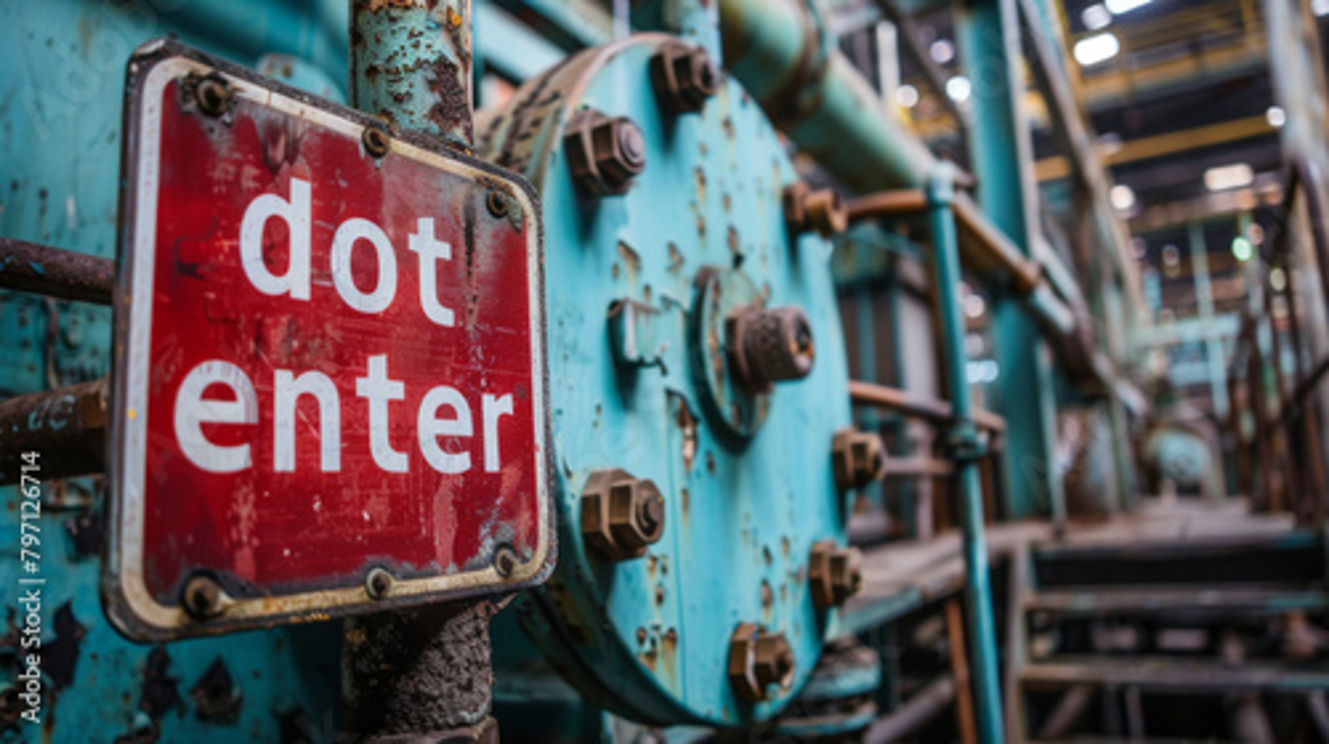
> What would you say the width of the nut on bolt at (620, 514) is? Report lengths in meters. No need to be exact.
approximately 0.05 m
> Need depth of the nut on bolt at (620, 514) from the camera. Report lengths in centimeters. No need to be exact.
approximately 65 cm
